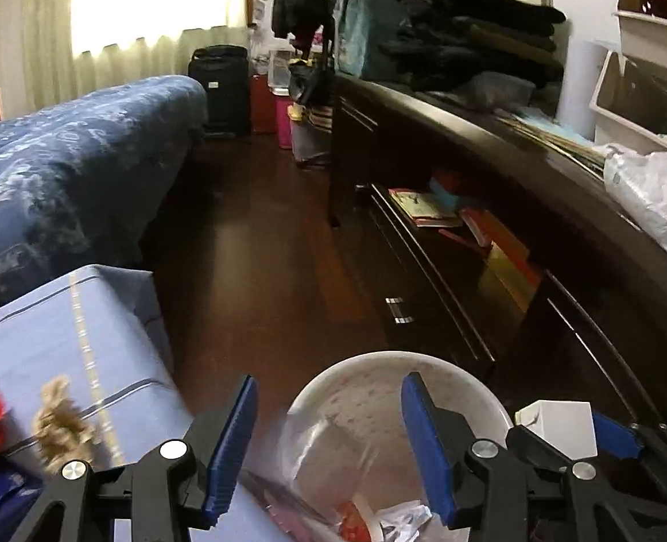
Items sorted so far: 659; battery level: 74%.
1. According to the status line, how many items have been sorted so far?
659 items
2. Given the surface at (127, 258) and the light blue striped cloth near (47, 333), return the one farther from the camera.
surface at (127, 258)
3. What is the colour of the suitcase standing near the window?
The suitcase near the window is black.
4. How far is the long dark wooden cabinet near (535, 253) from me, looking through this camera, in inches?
13.8
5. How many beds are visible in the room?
One bed is visible in the room.
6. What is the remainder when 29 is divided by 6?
The remainder is 5.
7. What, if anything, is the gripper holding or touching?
It is not clear whether the gripper is touching anything, but a clear plastic-like item is visible between its fingers, above the bin.
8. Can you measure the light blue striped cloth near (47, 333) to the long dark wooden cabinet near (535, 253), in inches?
19.8
